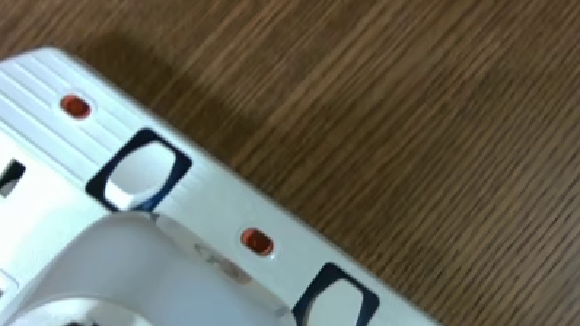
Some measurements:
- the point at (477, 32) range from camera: 13.1 centimeters
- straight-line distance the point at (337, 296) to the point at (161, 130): 5.9 centimeters
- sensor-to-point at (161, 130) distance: 12.0 centimeters
